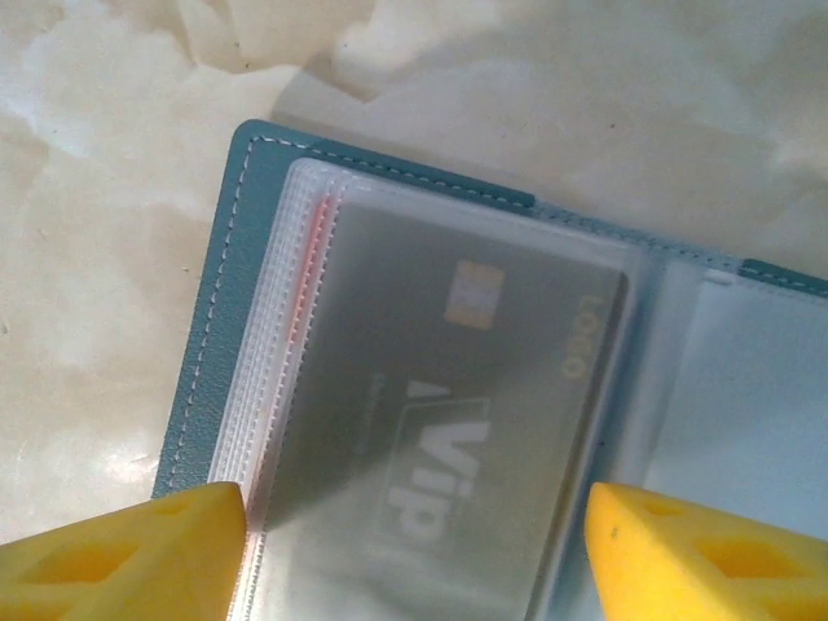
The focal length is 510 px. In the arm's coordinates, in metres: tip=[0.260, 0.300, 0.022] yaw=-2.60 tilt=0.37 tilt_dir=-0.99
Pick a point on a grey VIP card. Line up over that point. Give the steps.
Grey VIP card: pixel (453, 369)
Where the gripper would land: (417, 504)
Gap right in the image ≈ 0.007 m
Gap up in the image ≈ 0.026 m
Image right, in the arm's axes = (cos(yaw), sin(yaw)) = (cos(-2.60), sin(-2.60)) = (-0.857, -0.516)
Image up, in the arm's axes = (-sin(yaw), cos(yaw)) = (0.516, -0.857)
Move = gap right × image right + gap up × image up = 0.007 × (-0.857, -0.516) + 0.026 × (0.516, -0.857) = (0.007, -0.026) m
Goal = tip + move = (0.260, 0.300) + (0.007, -0.026) = (0.267, 0.274) m
Distance to move = √(0.007² + (-0.026)²) = 0.027 m
Lined up already (within 0.02 m)? 0.027 ≥ 0.02, so no
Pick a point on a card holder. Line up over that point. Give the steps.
Card holder: pixel (430, 349)
Where the gripper would land: (417, 504)
Gap right in the image ≈ 0.002 m
Gap up in the image ≈ 0.029 m
Image right, in the arm's axes = (cos(yaw), sin(yaw)) = (cos(-2.60), sin(-2.60)) = (-0.857, -0.516)
Image up, in the arm's axes = (-sin(yaw), cos(yaw)) = (0.516, -0.857)
Move = gap right × image right + gap up × image up = 0.002 × (-0.857, -0.516) + 0.029 × (0.516, -0.857) = (0.013, -0.026) m
Goal = tip + move = (0.260, 0.300) + (0.013, -0.026) = (0.273, 0.274) m
Distance to move = √(0.013² + (-0.026)²) = 0.029 m
Lined up already (within 0.02 m)? 0.029 ≥ 0.02, so no
